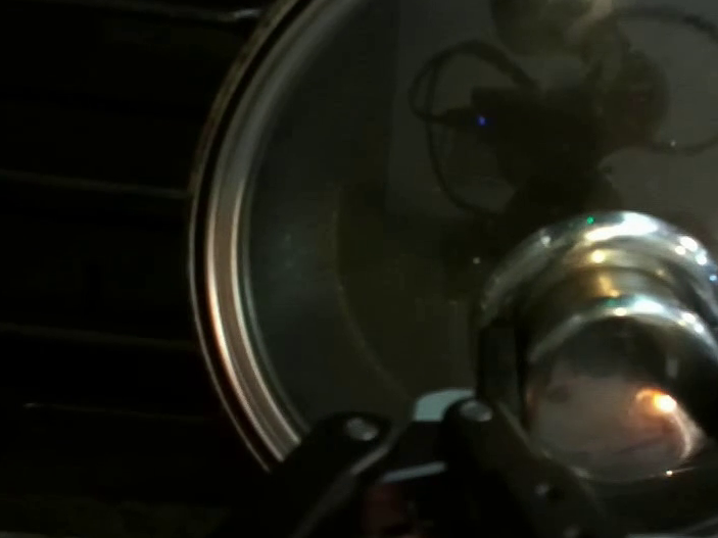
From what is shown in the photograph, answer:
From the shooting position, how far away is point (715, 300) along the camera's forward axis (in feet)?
0.495

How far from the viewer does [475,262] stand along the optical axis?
0.193 metres

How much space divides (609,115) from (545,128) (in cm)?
1.5

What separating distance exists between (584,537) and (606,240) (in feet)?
0.277

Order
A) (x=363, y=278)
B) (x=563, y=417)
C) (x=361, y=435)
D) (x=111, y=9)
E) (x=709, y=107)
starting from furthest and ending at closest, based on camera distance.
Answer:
(x=111, y=9)
(x=363, y=278)
(x=709, y=107)
(x=563, y=417)
(x=361, y=435)

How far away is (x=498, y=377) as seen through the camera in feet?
0.457

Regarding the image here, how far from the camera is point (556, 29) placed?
6.59 inches

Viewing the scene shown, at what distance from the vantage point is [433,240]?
0.632 feet

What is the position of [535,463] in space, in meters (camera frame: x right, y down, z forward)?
(0.024, 0.027, 0.100)

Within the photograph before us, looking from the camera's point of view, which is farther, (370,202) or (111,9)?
(111,9)

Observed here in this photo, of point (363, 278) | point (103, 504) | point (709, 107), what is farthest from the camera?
point (103, 504)

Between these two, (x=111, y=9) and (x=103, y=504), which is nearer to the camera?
(x=111, y=9)

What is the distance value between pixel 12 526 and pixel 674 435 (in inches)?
12.66

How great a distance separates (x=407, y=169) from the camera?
0.611ft

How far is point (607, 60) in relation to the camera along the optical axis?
16.9 cm

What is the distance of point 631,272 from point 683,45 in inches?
2.29

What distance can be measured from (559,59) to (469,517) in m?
0.110

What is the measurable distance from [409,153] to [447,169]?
10 millimetres

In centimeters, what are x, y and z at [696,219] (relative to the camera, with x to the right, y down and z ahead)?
(8.5, -1.3, 18.2)

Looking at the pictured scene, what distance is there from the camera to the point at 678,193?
180mm

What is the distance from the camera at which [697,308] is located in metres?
0.145

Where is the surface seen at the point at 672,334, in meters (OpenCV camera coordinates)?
(0.060, 0.012, 0.136)

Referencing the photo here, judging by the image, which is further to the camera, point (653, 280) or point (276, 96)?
point (276, 96)
